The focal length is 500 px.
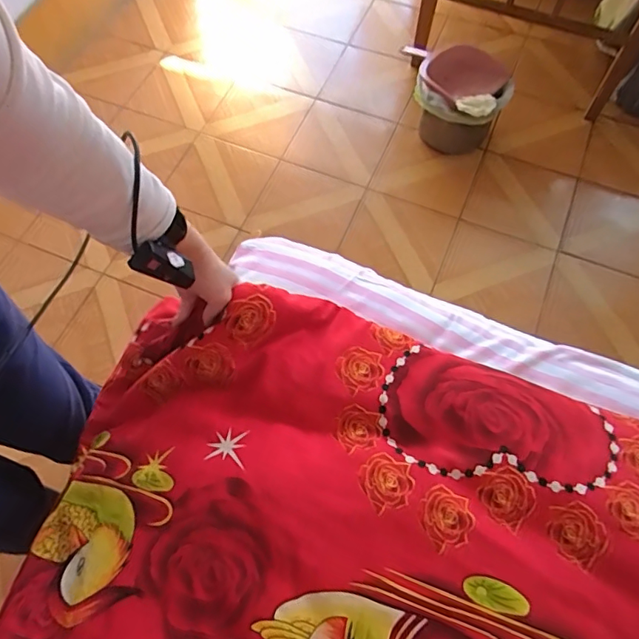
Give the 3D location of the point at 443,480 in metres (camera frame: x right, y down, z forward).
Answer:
(0.151, 0.197, 0.609)

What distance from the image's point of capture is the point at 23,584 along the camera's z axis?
56.9 cm

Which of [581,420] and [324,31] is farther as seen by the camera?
[324,31]

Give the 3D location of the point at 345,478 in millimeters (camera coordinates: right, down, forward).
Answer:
(32, 193, 599)

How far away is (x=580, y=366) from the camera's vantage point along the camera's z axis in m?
0.803

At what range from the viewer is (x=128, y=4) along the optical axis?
1734 millimetres

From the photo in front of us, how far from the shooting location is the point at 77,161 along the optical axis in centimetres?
38.6

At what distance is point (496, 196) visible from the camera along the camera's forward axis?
171.4 centimetres

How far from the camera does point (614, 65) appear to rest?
1770mm

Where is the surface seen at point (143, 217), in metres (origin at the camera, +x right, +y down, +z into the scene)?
(-0.166, -0.095, 0.472)

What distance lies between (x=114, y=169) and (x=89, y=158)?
0.104 feet

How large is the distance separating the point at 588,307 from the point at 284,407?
1.125 metres

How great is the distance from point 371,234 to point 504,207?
507 mm

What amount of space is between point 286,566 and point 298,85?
159.9 cm

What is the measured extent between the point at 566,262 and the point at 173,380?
1.250m

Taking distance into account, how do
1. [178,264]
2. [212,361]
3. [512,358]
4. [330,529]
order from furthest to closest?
[512,358] > [212,361] > [330,529] > [178,264]

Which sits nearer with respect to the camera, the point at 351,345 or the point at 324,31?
the point at 351,345

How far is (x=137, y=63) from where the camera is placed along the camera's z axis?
5.610 ft

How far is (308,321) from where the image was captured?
698mm

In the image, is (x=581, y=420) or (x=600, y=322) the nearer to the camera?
(x=581, y=420)

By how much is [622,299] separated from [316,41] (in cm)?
129.3

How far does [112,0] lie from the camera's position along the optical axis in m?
1.748

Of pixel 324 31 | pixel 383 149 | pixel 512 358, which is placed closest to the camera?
pixel 512 358
